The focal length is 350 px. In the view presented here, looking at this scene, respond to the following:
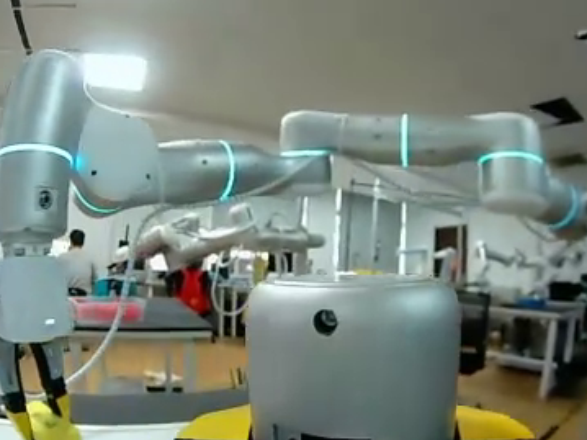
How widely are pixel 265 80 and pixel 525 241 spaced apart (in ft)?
11.59

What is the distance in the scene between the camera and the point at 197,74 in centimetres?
293.1

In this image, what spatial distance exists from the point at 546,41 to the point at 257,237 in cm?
229.5

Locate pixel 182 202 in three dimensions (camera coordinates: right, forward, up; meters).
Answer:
(-0.170, 0.510, 0.030)

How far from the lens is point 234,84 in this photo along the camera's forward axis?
3.12 metres

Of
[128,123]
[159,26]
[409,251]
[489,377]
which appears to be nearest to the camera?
[128,123]

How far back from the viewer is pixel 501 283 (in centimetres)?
356.5

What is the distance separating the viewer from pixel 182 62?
272.5 centimetres

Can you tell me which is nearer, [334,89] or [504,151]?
[504,151]

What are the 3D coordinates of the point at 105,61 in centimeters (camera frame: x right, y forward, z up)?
(-168.9, 247.3, 139.5)

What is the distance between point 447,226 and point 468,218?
397mm

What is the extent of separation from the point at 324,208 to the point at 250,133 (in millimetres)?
1466

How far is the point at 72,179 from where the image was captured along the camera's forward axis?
1.037 feet

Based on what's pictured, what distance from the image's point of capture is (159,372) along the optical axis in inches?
99.02

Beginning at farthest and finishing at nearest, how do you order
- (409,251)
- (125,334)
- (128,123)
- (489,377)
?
(409,251) → (489,377) → (125,334) → (128,123)

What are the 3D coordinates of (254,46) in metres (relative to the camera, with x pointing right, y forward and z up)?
(-0.362, 2.505, 1.371)

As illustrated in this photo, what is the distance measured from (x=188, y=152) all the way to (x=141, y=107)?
12.001 ft

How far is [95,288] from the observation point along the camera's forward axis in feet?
4.93

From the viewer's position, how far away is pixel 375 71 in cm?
270.0

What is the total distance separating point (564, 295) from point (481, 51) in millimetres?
2789

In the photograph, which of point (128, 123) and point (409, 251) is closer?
point (128, 123)

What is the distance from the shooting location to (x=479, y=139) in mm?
535

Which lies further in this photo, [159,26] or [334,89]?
[334,89]
